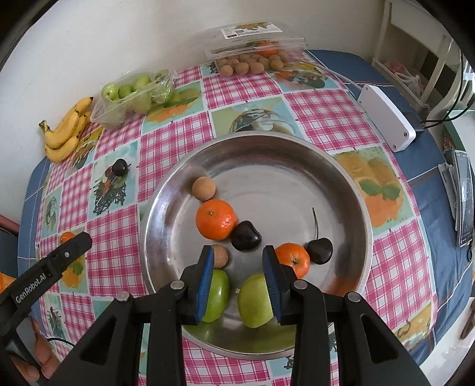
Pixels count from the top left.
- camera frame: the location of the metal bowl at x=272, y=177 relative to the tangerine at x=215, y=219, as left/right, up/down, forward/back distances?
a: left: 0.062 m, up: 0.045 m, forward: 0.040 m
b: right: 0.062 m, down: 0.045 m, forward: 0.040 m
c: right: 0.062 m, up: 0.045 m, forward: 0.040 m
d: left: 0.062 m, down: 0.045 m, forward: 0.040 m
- c
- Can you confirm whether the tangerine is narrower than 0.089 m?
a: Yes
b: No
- a
